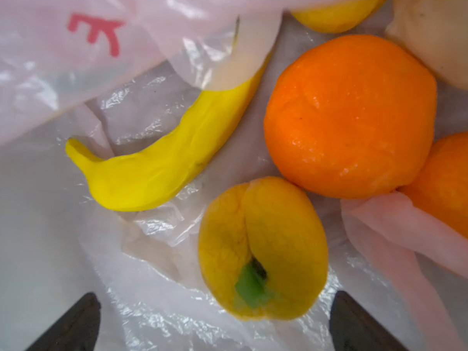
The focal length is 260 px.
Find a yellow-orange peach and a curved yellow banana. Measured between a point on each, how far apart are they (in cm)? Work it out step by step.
Yellow-orange peach: at (264, 248), depth ≈ 10.9 cm
Curved yellow banana: at (164, 164), depth ≈ 13.8 cm
Gap across the image ≈ 5.8 cm
Depth gap = 13.8 - 10.9 = 2.9 cm
Straight-line distance = √(gap across the image² + depth gap²) = √(5.8² + 2.9²) = 6.5 cm
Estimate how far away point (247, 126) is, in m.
0.163
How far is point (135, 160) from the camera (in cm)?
14.7
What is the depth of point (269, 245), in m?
0.109
